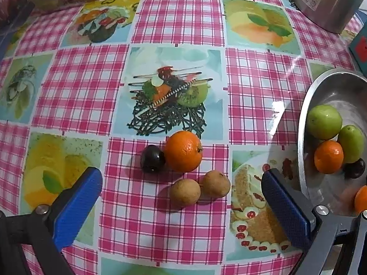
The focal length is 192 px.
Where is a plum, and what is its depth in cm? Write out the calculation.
Position in the image: (152, 158)
Endpoints: (152, 144), (152, 173)
Size in the image = 173 - 144 = 29 px
Physical size ~ 2.5 cm
Depth = focal length * physical size / size in the image = 192 * 2.5 / 29 = 16.6 cm
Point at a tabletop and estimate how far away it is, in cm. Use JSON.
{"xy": [82, 86], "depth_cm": 21.5}
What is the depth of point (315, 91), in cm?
17.0
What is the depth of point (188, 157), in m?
0.153
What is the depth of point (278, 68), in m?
0.219
